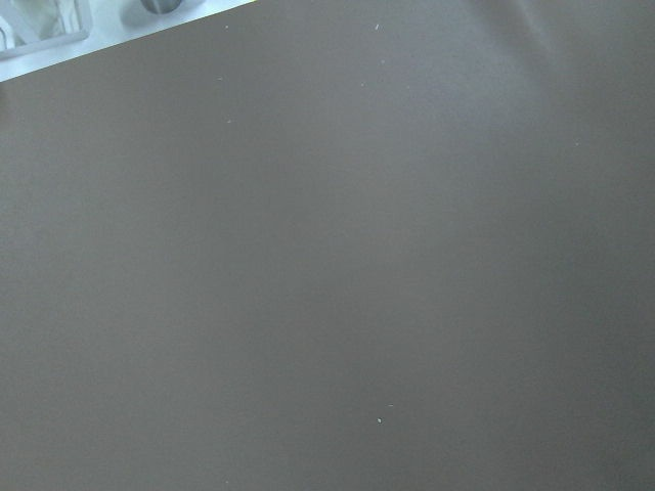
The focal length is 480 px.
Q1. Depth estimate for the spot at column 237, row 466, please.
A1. The spot at column 237, row 466 sits 16.0 inches from the camera.

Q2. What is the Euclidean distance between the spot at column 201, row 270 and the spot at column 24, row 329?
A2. The 3D distance between the spot at column 201, row 270 and the spot at column 24, row 329 comes to 6.6 inches.

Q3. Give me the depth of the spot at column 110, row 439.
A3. Seen from the camera, the spot at column 110, row 439 lies at a depth of 16.2 inches.

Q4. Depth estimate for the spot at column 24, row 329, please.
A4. The distance from the camera to the spot at column 24, row 329 is 17.0 inches.

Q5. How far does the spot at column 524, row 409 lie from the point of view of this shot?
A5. From where the picture was taken, the spot at column 524, row 409 is about 16.6 inches away.

